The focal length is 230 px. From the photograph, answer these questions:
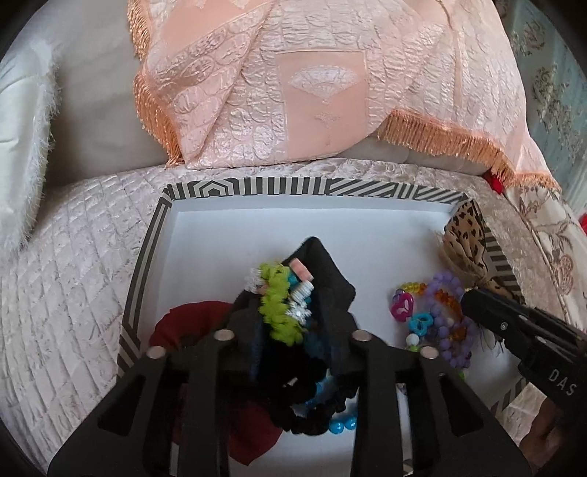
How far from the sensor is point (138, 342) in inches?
4.27

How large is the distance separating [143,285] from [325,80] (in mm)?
261

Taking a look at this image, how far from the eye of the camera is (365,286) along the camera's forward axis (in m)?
0.167

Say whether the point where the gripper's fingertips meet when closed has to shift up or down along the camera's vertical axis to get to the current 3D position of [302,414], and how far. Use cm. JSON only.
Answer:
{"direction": "down", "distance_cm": 5.9}

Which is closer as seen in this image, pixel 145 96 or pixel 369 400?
pixel 369 400

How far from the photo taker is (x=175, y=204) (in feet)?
0.611

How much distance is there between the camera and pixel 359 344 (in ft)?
0.238

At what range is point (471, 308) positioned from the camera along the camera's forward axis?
111 mm

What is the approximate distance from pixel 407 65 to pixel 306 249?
25.2 cm

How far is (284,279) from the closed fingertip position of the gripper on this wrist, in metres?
0.030

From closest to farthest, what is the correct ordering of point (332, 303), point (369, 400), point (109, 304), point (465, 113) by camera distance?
point (369, 400) < point (332, 303) < point (109, 304) < point (465, 113)

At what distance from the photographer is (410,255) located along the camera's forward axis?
19.0cm

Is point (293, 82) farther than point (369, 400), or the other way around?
point (293, 82)

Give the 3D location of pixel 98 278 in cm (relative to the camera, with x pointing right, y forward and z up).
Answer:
(-17.8, 15.1, -3.5)

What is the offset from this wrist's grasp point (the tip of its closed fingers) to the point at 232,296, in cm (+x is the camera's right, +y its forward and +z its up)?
(-4.1, 2.3, -0.5)

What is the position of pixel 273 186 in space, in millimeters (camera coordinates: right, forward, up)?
(-14, 190, 47)

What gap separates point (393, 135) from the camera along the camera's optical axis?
256mm

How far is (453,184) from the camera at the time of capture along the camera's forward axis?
0.293 meters

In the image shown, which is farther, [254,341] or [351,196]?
[351,196]

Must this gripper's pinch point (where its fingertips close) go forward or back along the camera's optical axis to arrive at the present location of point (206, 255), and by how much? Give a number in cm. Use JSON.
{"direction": "forward", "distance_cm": 4.2}

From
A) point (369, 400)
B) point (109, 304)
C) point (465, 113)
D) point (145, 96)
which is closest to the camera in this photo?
point (369, 400)

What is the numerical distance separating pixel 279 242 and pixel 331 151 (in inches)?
5.82

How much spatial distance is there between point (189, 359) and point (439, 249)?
0.734 ft

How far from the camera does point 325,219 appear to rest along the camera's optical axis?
0.206 metres

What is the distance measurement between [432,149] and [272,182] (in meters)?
0.256

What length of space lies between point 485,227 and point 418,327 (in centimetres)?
11.4

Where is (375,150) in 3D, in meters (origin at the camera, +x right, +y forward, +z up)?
(0.117, 0.281, 0.126)
